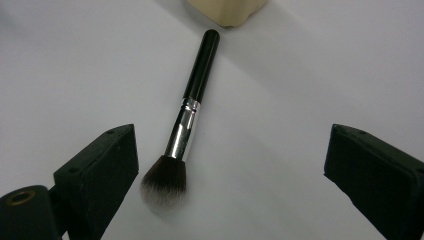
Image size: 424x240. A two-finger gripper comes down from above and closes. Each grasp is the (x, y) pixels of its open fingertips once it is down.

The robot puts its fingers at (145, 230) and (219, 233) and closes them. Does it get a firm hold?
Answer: No

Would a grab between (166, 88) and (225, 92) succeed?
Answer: Yes

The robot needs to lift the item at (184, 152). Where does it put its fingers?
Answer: [[169, 101], [213, 115]]

